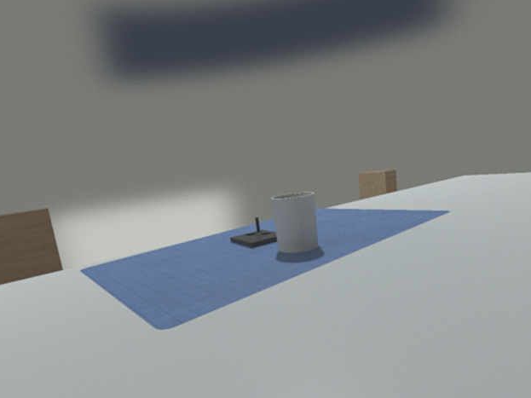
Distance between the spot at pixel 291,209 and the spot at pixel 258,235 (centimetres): 16.2 centimetres
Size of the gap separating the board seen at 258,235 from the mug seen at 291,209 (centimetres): 2.0 centimetres
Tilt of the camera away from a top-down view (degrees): 84 deg
